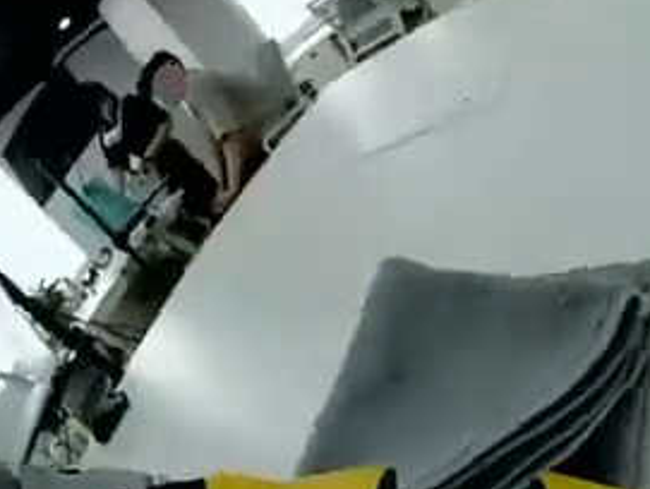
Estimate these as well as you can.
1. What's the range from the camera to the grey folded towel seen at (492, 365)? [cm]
20.5cm.
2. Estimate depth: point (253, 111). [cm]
223.5cm.
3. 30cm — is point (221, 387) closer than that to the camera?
Nope.
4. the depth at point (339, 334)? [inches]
16.2in.
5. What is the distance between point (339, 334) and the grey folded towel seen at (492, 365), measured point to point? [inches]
8.5in.
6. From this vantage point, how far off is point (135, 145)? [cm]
255.1cm.
